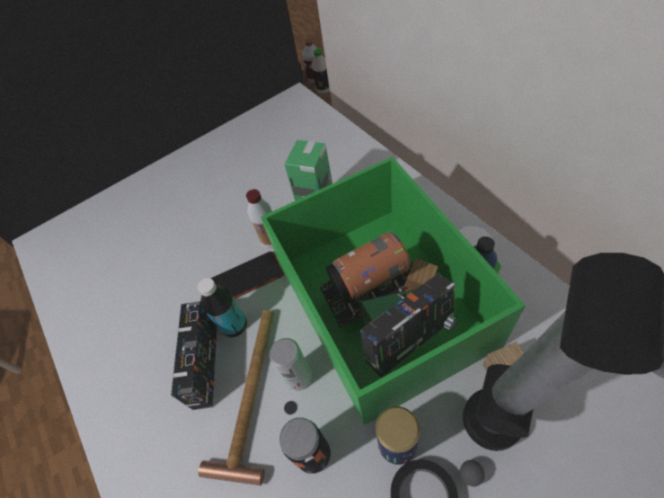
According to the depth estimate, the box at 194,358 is 77 cm from the camera.
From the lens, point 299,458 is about 62 cm away.
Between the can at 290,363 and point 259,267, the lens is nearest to the can at 290,363.
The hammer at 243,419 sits 77 cm from the camera.
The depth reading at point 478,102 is 96 cm.
